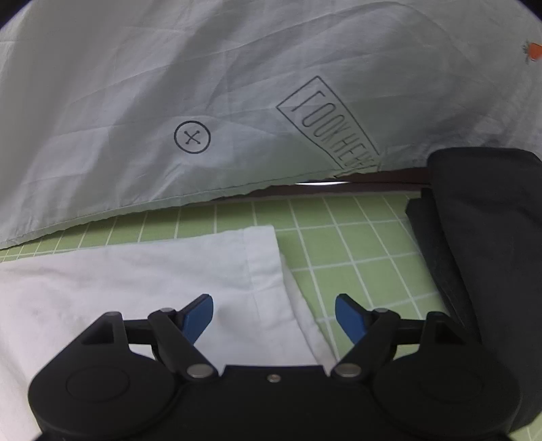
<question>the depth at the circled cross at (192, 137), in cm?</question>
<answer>18 cm.</answer>
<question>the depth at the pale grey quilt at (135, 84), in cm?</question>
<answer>15 cm.</answer>
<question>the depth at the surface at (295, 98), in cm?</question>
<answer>16 cm.</answer>
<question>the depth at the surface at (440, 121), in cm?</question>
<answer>20 cm.</answer>
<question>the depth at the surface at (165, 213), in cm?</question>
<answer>24 cm.</answer>
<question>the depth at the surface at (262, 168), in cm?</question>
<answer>20 cm.</answer>
